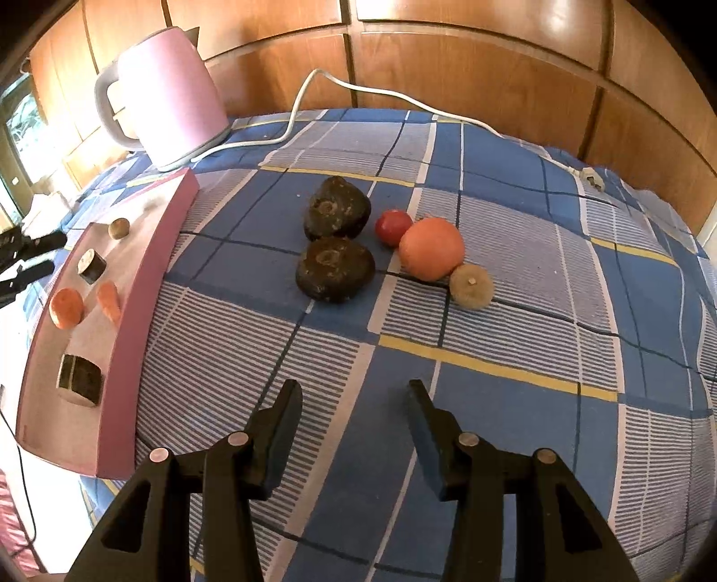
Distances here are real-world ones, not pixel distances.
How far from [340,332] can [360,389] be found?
0.113 ft

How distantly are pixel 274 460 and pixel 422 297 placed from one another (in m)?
0.122

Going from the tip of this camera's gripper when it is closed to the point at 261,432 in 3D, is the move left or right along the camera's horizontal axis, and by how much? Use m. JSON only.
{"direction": "left", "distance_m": 0.029}

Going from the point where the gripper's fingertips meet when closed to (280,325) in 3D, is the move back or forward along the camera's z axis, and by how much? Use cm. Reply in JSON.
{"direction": "forward", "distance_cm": 2.4}

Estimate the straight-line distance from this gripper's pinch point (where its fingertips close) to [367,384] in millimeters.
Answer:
7

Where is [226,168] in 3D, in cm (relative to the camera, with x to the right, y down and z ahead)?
(-15.0, -17.3, 27.2)

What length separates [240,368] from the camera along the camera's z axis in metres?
0.139

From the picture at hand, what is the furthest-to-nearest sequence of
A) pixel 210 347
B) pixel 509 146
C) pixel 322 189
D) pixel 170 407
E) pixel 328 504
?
pixel 509 146
pixel 322 189
pixel 210 347
pixel 170 407
pixel 328 504

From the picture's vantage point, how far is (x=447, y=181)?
0.734 ft

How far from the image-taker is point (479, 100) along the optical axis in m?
0.283

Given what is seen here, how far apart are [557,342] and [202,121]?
0.484 meters

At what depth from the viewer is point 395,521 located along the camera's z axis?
0.092 m

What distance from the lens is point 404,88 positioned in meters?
0.310

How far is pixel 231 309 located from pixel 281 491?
4.37 inches

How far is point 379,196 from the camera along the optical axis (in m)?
0.216

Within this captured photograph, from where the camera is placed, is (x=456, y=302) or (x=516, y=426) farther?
(x=456, y=302)

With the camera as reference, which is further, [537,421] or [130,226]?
[130,226]

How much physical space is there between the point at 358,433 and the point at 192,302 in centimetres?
13.7

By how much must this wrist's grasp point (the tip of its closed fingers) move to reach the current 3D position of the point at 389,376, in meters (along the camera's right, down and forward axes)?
(0.017, -0.005, 0.004)

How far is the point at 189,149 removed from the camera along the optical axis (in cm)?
30.4

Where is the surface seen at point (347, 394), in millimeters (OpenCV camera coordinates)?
(-3, 40, 129)

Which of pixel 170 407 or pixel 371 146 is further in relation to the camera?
pixel 371 146

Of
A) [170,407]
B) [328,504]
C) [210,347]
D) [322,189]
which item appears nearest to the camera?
[328,504]

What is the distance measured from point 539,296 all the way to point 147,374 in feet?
0.849

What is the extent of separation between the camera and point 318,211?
0.584 feet

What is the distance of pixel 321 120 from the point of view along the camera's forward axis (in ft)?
1.078

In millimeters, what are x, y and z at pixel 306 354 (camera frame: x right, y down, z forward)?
(-24, 22, 143)
